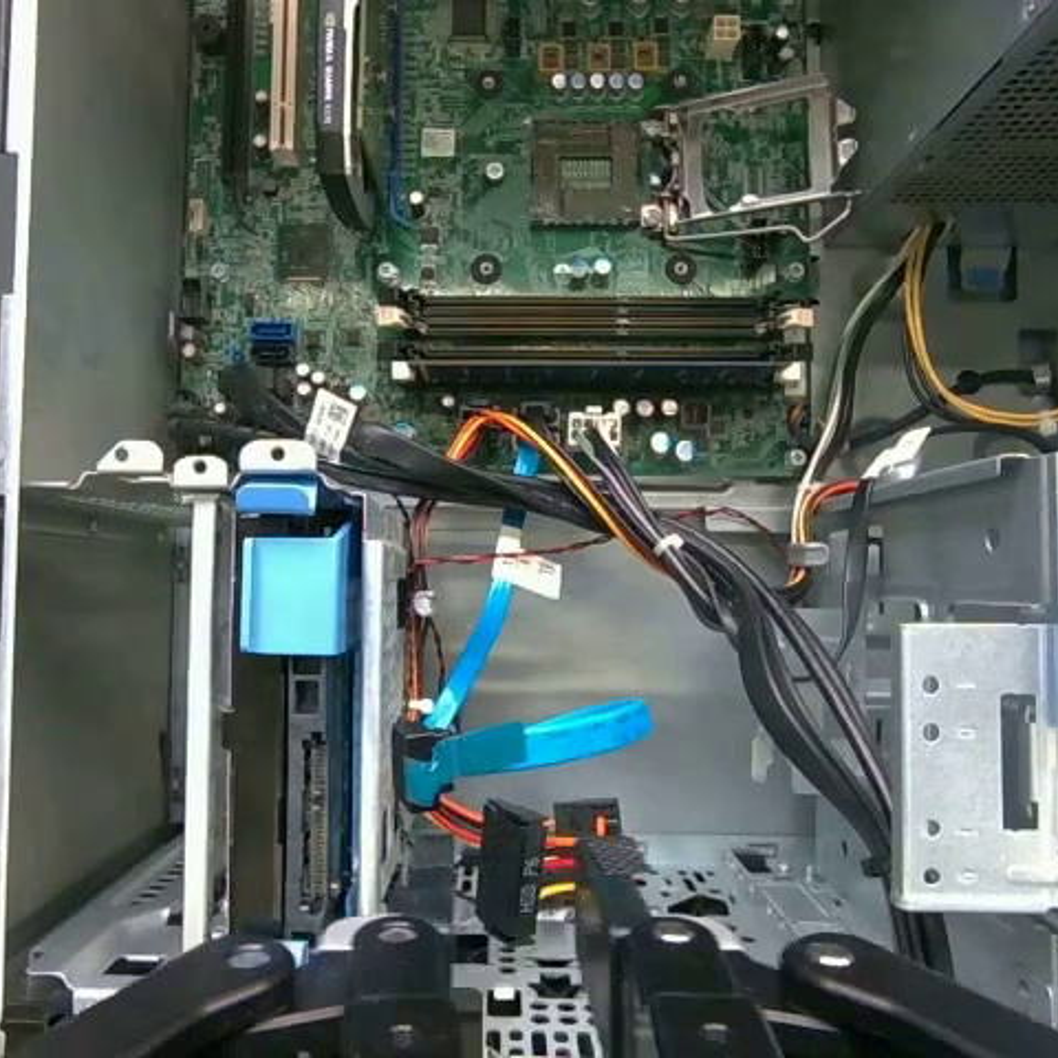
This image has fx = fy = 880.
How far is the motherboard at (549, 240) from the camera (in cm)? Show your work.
True size: about 23.6 cm
Endpoints: (188, 240), (799, 240)
Apparent size = 799 - 188 = 611 px
Distance = focal length * true size / apparent size = 880 * 23.6 / 611 = 34.0 cm
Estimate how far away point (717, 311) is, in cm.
32.7
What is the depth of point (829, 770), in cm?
21.8
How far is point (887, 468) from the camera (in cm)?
26.1
